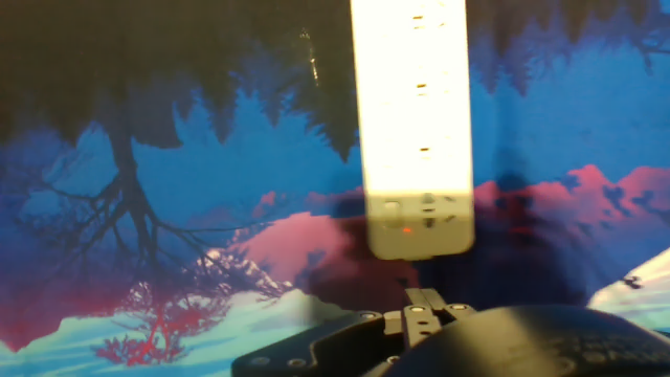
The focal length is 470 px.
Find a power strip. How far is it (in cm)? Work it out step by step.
Location: (410, 31)
Endpoints: (360, 131), (470, 125)
Apparent size = √((470 - 360)² + (131 - 125)²) = 110 px
Actual size ≈ 7.3 cm
Depth = focal length · actual size / apparent size = 470 · 7.3 / 110 = 31.2 cm
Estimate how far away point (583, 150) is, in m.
0.348
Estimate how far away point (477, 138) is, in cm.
34.4
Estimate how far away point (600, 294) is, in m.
0.367
